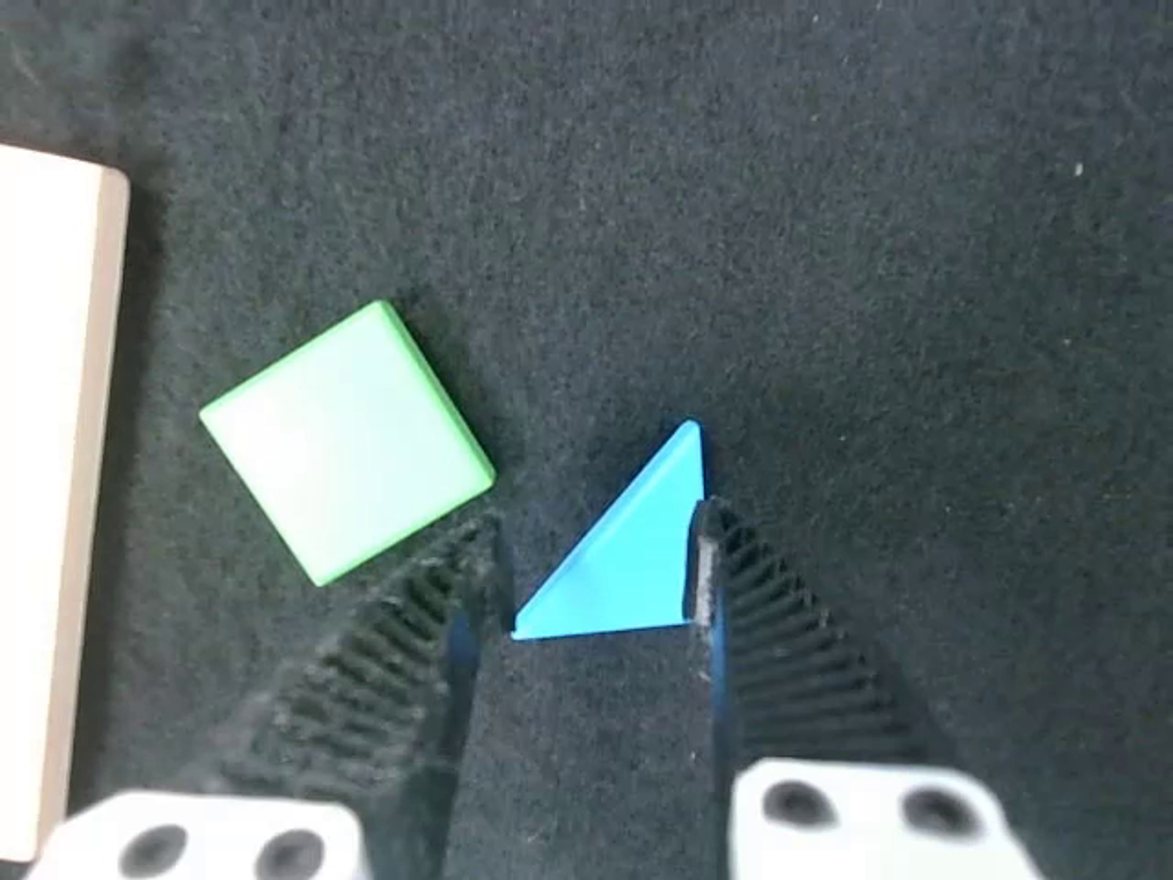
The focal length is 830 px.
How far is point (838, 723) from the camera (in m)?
0.087
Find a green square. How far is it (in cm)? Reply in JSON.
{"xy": [352, 448], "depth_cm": 13.5}
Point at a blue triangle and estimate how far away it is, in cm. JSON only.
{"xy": [620, 582], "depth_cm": 14.0}
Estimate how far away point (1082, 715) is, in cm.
15.5
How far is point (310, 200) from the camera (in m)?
0.138
